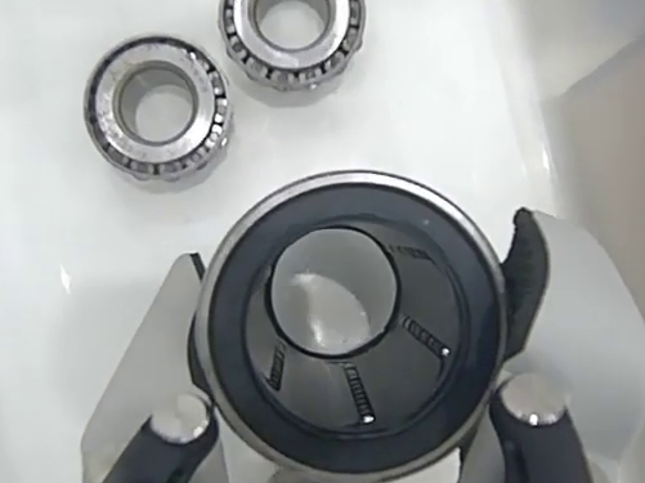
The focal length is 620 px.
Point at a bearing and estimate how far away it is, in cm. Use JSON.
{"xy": [290, 14], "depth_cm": 17.0}
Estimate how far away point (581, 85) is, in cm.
16.3
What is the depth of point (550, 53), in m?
0.172
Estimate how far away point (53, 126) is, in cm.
17.3
